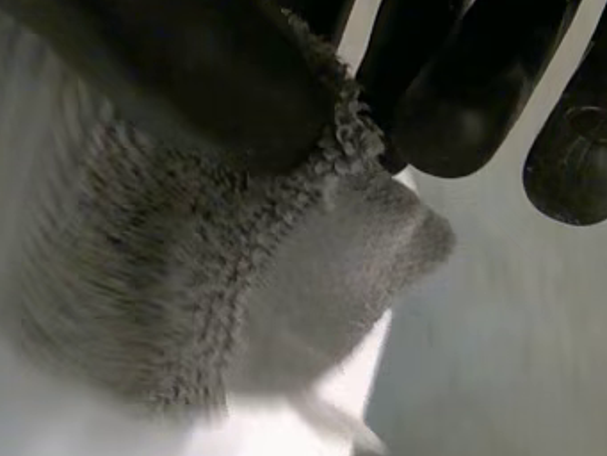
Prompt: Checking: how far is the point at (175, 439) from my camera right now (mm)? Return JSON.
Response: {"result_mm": 279}

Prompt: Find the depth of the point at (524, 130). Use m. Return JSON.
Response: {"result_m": 0.598}

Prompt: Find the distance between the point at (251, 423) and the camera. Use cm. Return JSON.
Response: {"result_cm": 31.7}

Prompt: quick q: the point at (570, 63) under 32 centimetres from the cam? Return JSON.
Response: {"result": false}

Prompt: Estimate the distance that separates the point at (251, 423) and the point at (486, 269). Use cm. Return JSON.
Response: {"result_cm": 41.1}

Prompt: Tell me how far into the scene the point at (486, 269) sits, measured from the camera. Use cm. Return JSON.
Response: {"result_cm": 67.2}

